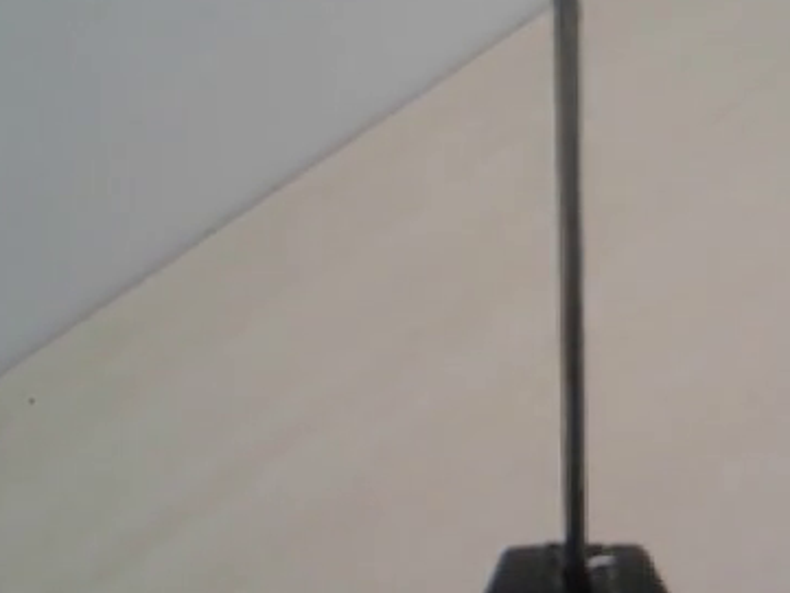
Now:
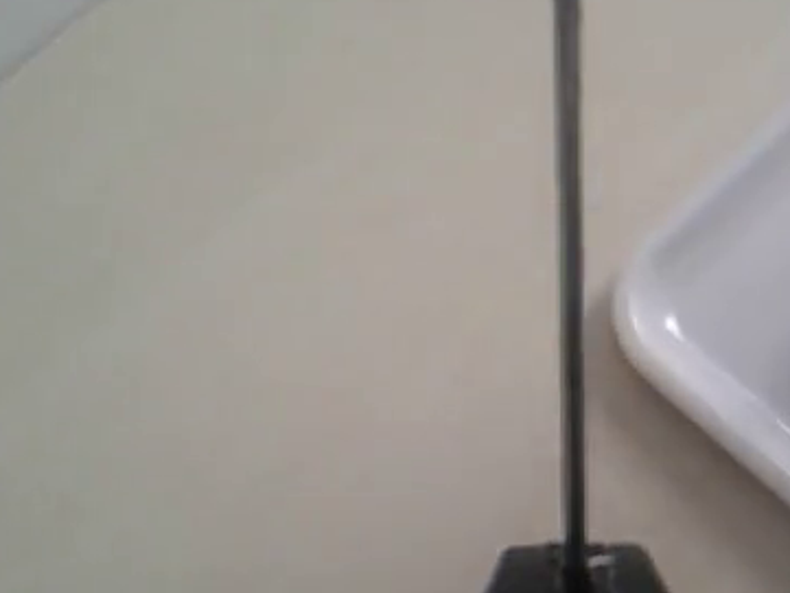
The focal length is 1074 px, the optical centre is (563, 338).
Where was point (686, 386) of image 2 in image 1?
out of view
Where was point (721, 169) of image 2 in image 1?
out of view
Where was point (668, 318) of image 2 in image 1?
out of view
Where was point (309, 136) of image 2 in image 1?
[690, 202]
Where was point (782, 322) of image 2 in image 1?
out of view
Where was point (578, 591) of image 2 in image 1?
on the gripper
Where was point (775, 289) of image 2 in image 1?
out of view
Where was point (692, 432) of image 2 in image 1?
out of view
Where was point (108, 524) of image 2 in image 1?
[464, 531]
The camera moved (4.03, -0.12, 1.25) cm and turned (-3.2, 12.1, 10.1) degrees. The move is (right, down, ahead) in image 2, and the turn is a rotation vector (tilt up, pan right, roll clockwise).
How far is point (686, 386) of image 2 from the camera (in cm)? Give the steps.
In image 1: out of view, so can't triangulate
Depth by eye ≈ 29.7 cm
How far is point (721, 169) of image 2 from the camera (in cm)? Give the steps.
In image 1: out of view, so can't triangulate
Depth by eye ≈ 32.7 cm
